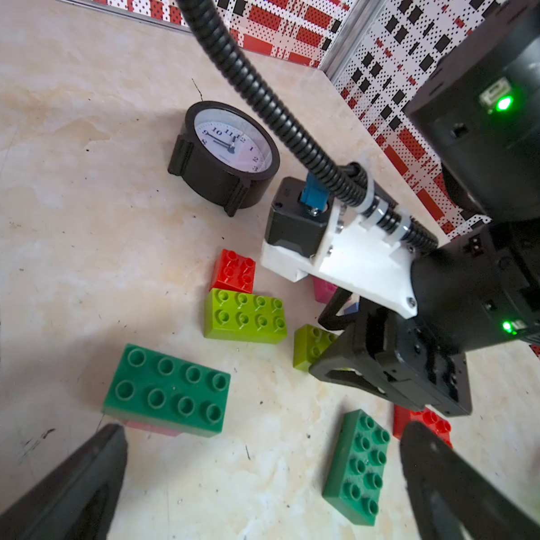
1. How far in front of the tool tip does the dark green block at (168, 390) sit along the tool axis, ignoring sideways offset?
~5.8 cm
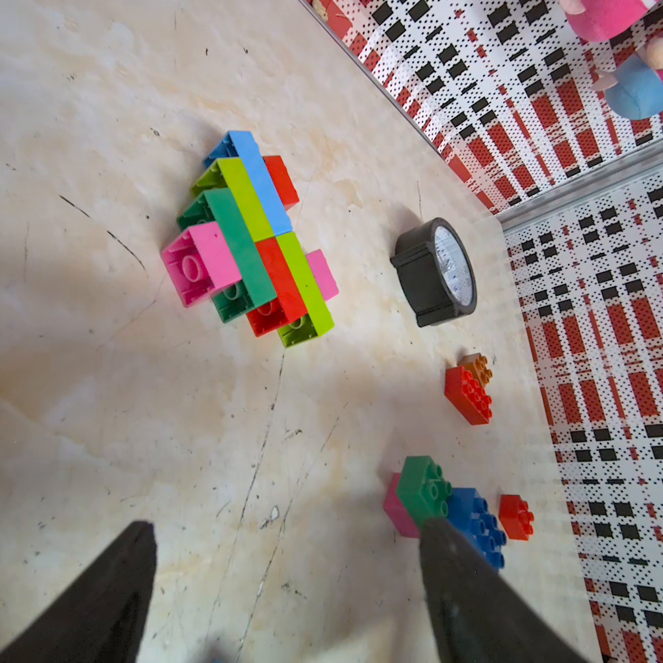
2. How far in front of the tool tip does the red block at (468, 396) sit along the tool axis, ignoring sideways offset?
~25.7 cm
